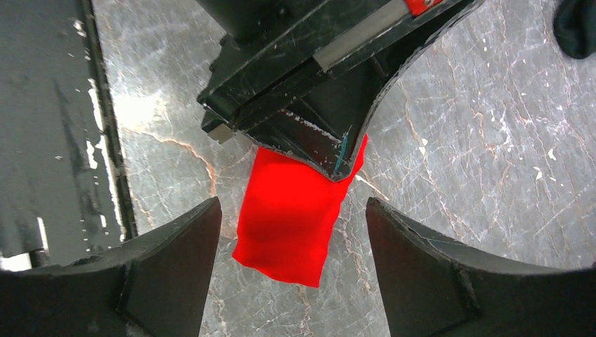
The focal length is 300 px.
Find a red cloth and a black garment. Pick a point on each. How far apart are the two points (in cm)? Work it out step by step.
Red cloth: pixel (292, 198), depth ≈ 17.2 cm
Black garment: pixel (574, 24), depth ≈ 27.3 cm
Offset in the image plane ≈ 29.3 cm
Depth offset = 27.3 - 17.2 = 10.1 cm
Total distance = sqrt(offset in the image plane^2 + depth offset^2) = sqrt(29.3^2 + 10.1^2) = 31.0 cm
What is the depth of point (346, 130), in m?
0.15
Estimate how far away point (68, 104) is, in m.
0.17
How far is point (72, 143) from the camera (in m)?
0.17
